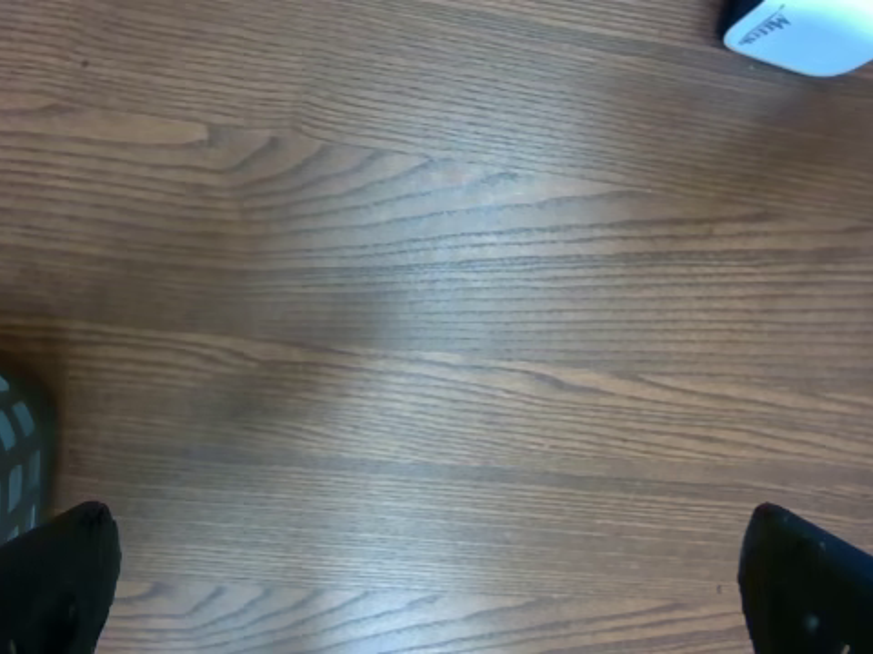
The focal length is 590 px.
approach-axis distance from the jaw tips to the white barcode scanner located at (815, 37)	31.2cm
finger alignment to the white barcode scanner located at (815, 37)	Right: 23.0cm, then up: 7.5cm
